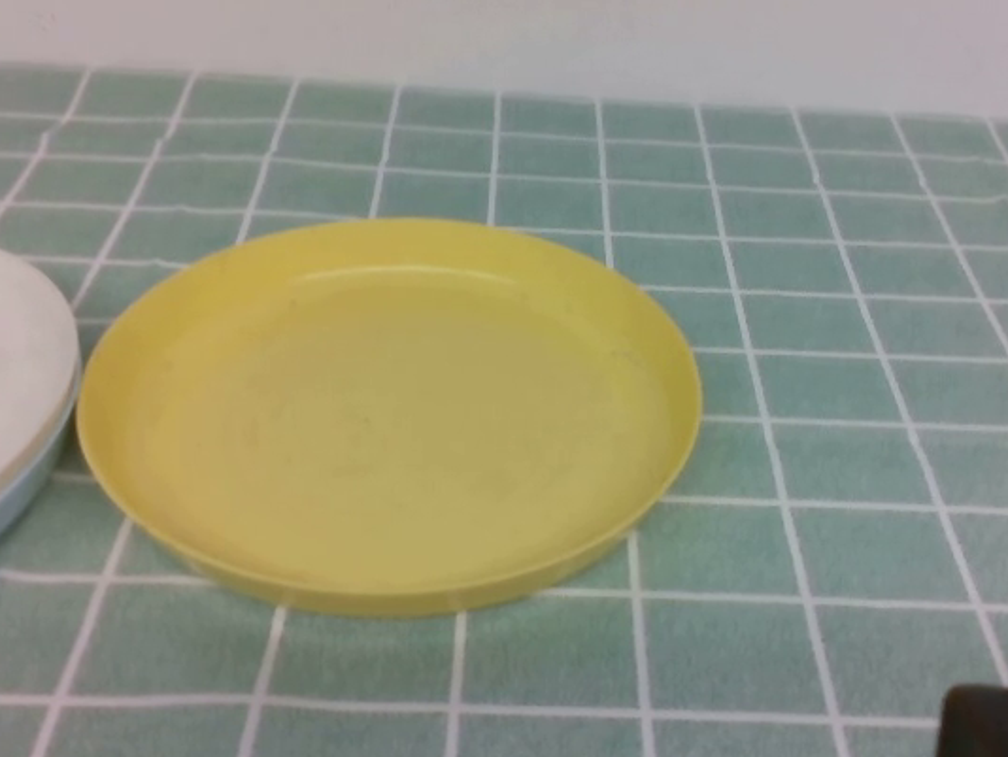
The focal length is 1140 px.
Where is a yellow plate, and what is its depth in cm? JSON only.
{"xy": [387, 412], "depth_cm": 38.3}
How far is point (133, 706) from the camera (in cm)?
29.4
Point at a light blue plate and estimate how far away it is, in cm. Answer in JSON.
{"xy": [2, 516], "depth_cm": 33.2}
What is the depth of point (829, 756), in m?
0.300
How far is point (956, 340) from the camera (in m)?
0.443
